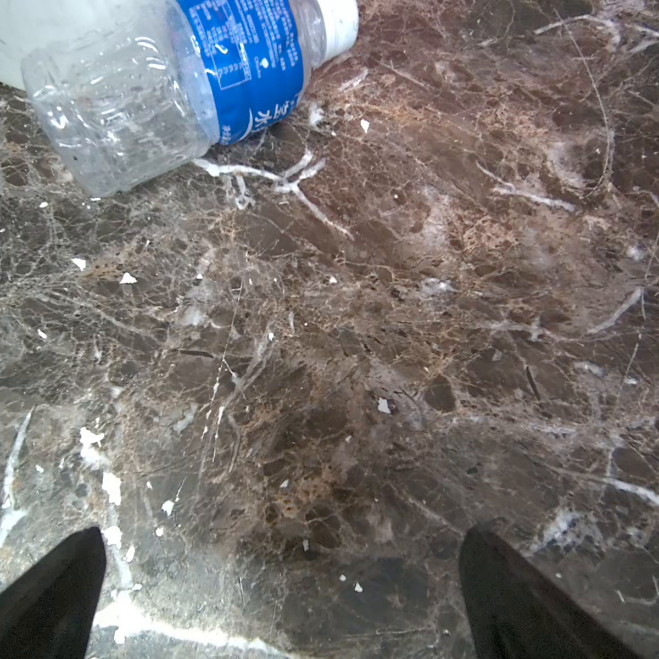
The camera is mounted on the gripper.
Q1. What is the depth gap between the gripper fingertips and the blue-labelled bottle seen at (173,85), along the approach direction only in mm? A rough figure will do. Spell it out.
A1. one hundred thirty-two millimetres

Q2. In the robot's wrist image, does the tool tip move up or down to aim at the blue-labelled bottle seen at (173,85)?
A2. up

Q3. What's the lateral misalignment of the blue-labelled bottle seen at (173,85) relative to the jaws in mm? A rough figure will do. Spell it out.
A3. left by forty-five millimetres

